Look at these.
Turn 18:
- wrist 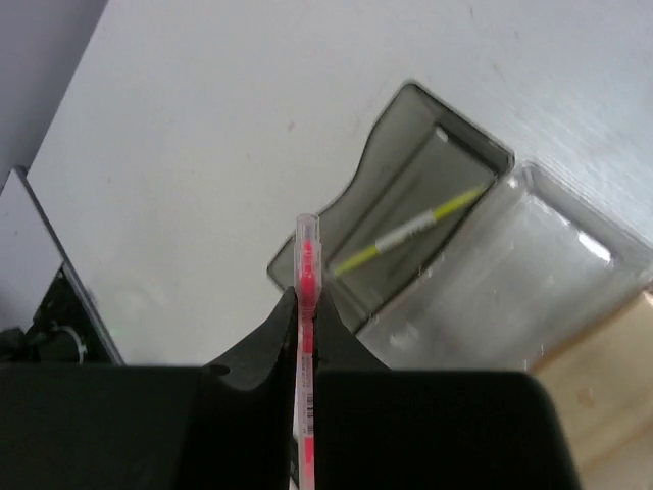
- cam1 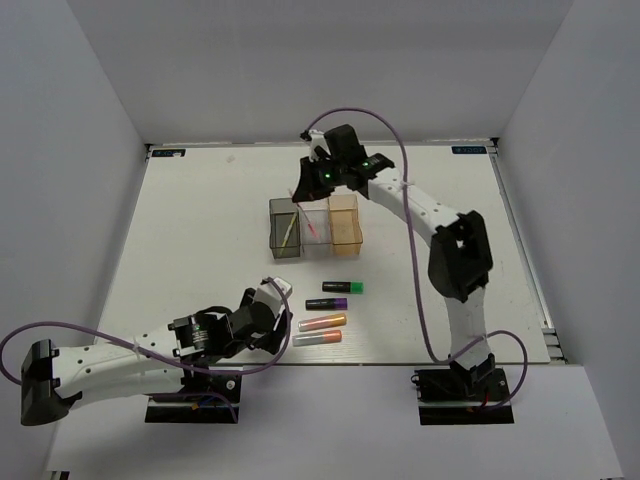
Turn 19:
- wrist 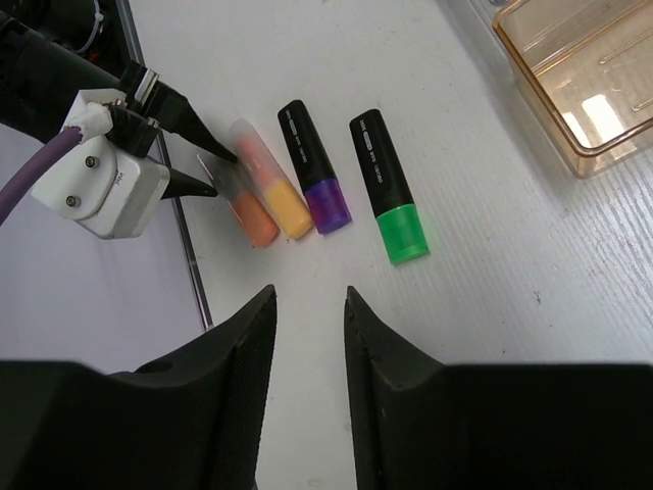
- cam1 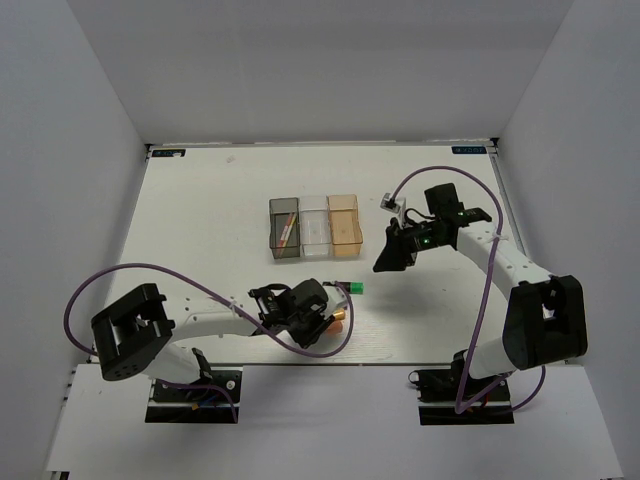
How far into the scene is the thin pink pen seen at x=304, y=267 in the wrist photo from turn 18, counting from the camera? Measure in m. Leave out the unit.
0.138
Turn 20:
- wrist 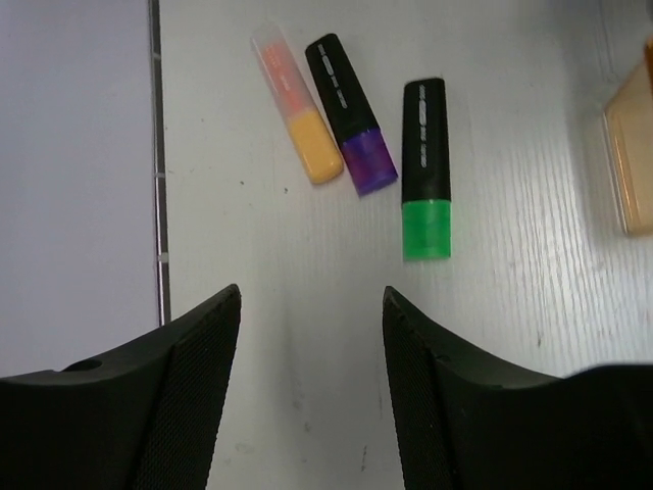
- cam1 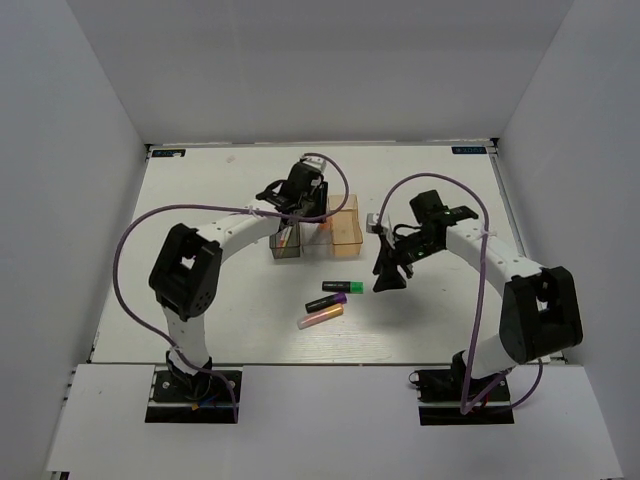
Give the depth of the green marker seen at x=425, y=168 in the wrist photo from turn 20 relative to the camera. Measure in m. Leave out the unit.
0.224
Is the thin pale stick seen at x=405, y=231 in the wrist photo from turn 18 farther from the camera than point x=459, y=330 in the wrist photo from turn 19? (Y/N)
Y
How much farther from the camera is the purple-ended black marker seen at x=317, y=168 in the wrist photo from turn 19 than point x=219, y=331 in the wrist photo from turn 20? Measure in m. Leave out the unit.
0.163
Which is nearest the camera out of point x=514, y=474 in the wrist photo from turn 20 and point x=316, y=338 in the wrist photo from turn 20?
point x=514, y=474 in the wrist photo from turn 20
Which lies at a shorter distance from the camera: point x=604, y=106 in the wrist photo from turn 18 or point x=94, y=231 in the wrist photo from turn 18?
point x=604, y=106 in the wrist photo from turn 18
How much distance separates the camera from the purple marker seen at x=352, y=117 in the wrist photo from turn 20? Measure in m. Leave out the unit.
0.240
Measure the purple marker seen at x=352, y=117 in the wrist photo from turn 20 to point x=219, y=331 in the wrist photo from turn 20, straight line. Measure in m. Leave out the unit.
0.165
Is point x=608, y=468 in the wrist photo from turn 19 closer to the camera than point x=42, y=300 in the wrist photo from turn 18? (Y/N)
Y
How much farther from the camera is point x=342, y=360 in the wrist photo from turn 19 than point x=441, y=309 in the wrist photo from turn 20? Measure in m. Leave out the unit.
0.050
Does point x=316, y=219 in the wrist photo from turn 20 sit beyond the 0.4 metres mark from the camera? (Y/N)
N
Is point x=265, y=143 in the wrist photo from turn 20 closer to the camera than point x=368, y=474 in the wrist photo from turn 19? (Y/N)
N
